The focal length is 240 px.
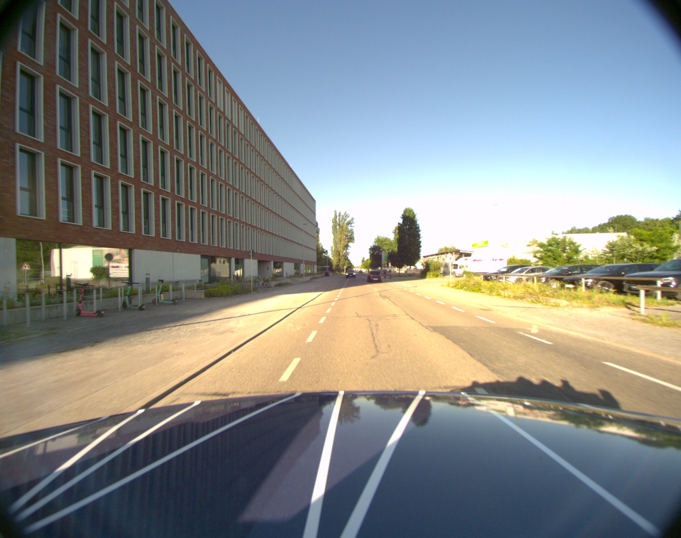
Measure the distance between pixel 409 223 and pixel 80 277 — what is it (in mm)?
47170

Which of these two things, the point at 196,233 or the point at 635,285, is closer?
the point at 635,285

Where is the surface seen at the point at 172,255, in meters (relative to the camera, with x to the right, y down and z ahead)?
(-12.35, -1.16, 17.43)

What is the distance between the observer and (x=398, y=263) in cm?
6243

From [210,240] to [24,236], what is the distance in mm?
11946

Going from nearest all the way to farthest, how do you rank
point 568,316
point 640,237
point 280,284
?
point 568,316 → point 280,284 → point 640,237

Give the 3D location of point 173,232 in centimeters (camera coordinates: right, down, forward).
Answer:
(-1239, -291, 1764)

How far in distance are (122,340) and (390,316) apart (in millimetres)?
8262

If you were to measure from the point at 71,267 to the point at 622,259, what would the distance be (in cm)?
5042

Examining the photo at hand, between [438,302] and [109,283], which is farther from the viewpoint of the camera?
[109,283]

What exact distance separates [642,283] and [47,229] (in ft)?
82.8

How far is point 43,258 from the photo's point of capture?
50.5 feet

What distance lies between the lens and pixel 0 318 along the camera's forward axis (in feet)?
23.8

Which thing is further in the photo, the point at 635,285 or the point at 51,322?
the point at 635,285

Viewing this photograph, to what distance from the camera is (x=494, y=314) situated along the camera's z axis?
31.8ft

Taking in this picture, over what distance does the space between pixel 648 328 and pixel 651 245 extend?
3291 centimetres

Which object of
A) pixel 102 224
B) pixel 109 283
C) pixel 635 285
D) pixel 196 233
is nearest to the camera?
pixel 635 285

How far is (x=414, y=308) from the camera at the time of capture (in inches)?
454

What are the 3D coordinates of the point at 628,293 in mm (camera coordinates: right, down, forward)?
(12026, 906, 10042)

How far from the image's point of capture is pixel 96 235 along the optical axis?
41.1ft

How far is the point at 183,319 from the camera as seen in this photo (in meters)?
8.90

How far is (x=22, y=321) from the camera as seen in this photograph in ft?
25.4

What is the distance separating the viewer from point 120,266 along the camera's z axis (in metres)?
14.9
